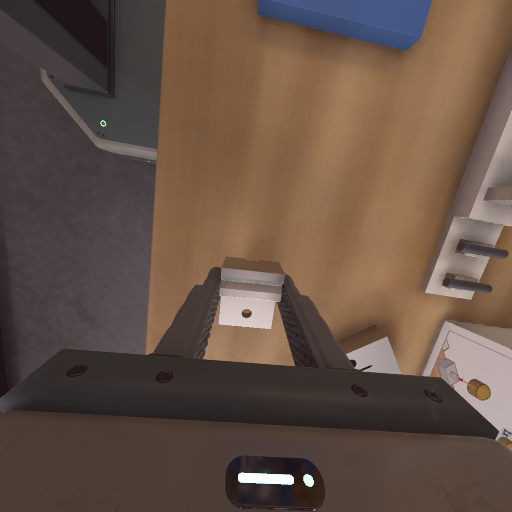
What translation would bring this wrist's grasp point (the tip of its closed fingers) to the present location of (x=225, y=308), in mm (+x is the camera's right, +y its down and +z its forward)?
(-22, 23, -5)

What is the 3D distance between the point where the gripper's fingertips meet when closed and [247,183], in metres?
0.10

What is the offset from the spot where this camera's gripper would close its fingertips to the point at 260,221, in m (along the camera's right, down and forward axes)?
(0.010, -0.063, 0.035)

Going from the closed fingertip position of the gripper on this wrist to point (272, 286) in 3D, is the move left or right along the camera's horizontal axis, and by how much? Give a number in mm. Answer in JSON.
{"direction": "right", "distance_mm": 19}

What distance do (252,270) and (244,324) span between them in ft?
0.21

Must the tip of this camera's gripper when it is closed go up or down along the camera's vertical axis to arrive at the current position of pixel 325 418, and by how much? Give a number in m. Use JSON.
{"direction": "down", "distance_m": 0.017}

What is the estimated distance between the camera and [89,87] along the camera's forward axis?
2.141 ft

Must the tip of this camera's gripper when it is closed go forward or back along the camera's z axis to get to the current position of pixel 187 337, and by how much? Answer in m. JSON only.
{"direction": "back", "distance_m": 0.108}

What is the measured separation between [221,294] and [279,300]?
47 millimetres

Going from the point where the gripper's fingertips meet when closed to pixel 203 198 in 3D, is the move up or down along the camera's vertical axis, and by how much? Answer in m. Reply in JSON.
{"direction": "up", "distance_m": 0.085}

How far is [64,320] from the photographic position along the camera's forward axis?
114.7 centimetres

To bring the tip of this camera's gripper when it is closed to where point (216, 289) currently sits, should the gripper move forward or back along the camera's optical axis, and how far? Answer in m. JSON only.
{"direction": "back", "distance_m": 0.050}

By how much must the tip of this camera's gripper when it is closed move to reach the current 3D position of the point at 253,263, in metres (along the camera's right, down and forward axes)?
(0.003, -0.019, -0.014)

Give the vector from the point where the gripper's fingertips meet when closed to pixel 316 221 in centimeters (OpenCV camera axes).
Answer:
(7.2, -6.3, 3.7)

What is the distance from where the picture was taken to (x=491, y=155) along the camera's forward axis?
0.697 ft

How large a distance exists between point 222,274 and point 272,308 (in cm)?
6.2

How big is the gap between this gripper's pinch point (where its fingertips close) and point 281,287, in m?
0.04

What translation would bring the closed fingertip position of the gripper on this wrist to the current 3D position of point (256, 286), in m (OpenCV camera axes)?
(0.006, 0.000, -0.027)

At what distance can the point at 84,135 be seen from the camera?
93.9cm

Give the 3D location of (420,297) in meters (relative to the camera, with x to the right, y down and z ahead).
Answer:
(0.201, 0.051, 0.272)
